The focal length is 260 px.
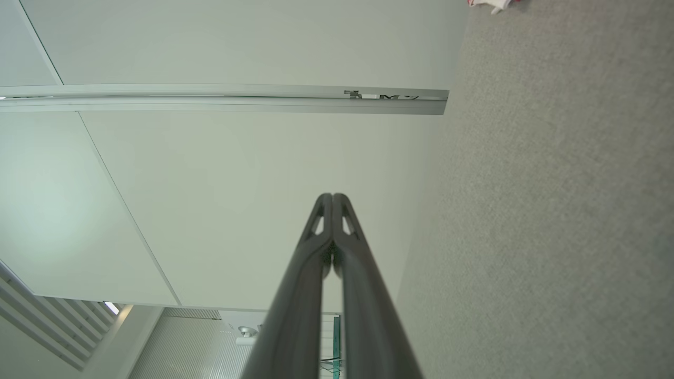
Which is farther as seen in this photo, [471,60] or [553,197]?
[471,60]

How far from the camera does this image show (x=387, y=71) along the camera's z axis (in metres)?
0.621

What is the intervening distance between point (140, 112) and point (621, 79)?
90.0 cm

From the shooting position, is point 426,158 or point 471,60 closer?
point 471,60

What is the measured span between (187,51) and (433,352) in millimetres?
781

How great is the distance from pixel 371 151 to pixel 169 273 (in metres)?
1.019

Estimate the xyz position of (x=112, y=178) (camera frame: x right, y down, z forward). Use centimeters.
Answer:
(-72.8, -2.0, 82.1)

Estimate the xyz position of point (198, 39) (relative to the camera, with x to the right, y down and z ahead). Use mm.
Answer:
(-318, -336, 589)

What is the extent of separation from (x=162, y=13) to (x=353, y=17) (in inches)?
16.59

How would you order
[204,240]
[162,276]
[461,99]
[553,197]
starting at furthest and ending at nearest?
[162,276] > [204,240] > [461,99] > [553,197]

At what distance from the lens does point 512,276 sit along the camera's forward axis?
0.663ft

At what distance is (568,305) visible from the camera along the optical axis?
15.1 centimetres

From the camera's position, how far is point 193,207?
0.883 m

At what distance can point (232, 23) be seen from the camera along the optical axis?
570 millimetres

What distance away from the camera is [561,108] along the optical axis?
161mm

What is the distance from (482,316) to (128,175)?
1.003 metres

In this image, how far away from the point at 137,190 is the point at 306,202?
0.570 m

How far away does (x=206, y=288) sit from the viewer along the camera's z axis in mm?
1154

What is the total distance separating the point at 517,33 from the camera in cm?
20.7

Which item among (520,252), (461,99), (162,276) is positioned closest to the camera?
(520,252)

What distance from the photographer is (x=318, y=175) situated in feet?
2.600

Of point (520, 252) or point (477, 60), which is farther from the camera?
point (477, 60)

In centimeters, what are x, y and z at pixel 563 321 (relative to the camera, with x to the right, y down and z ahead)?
(14.2, 8.5, 15.4)
